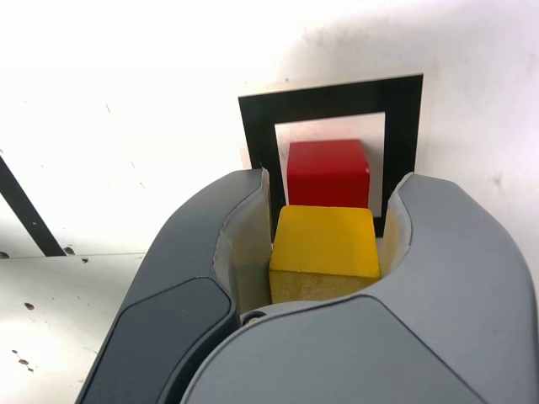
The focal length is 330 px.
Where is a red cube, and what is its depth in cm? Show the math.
Location: (328, 174)
Opposite edges: (287, 173), (369, 173)
Apparent span = 369 − 287 = 82 px
Actual span ≈ 4.0 cm
Distance = focal length × actual span ÷ apparent span = 330 × 4.0 ÷ 82 = 16.1 cm
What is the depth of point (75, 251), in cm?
26.6
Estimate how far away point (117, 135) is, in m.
0.203
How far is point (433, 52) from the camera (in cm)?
16.0
